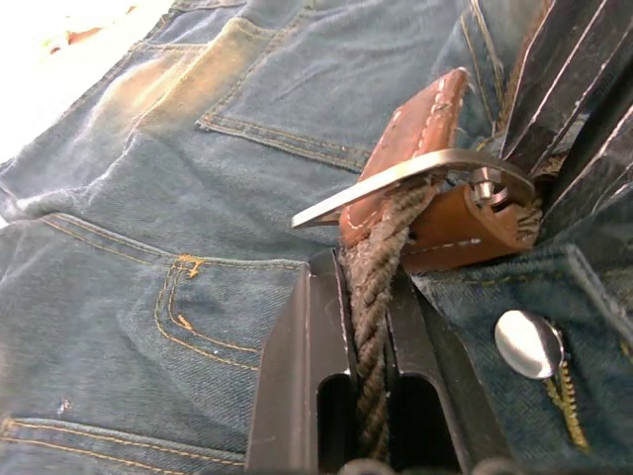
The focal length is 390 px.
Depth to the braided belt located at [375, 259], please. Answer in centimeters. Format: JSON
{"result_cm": 6.8}

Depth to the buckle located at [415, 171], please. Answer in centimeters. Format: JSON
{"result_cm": 6.8}

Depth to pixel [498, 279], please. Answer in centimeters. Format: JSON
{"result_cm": 10.1}

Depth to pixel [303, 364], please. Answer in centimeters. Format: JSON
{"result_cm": 5.9}

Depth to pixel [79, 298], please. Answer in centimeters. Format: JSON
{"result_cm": 19.0}

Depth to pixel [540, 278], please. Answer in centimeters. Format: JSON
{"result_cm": 9.5}

